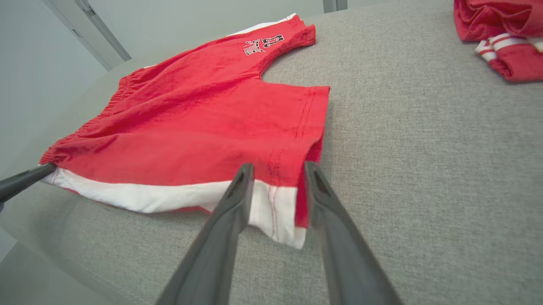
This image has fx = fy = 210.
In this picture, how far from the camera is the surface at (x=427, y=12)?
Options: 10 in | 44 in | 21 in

10 in

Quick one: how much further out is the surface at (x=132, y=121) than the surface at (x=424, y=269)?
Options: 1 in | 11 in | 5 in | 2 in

5 in

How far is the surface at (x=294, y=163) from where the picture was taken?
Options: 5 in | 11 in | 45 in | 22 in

5 in

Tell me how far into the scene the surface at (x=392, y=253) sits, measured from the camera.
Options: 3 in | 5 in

5 in

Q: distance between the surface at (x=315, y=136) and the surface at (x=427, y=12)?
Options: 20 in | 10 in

10 in

